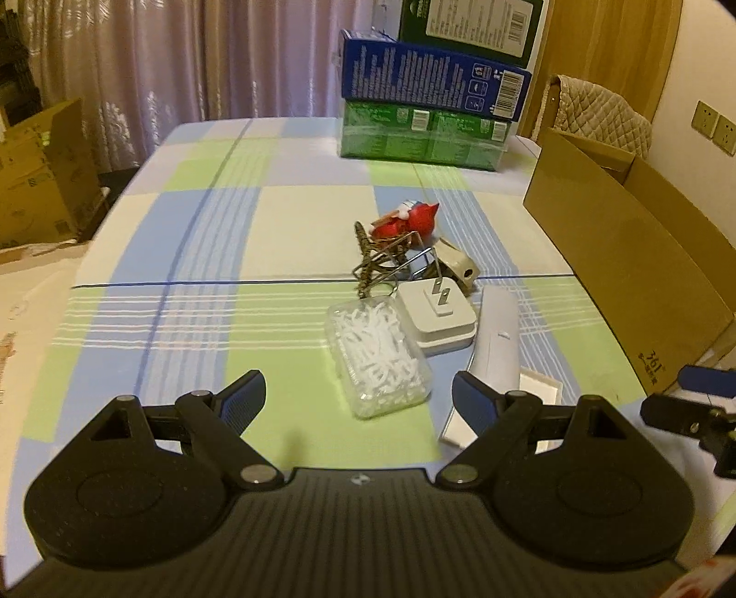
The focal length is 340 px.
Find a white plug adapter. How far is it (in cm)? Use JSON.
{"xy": [438, 316], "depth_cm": 26.6}
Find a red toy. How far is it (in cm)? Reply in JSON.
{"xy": [412, 215], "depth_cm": 33.6}
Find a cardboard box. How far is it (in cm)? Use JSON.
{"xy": [650, 260], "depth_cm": 24.2}
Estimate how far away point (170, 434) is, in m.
0.084
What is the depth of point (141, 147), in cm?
129.7
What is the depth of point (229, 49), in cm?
104.5
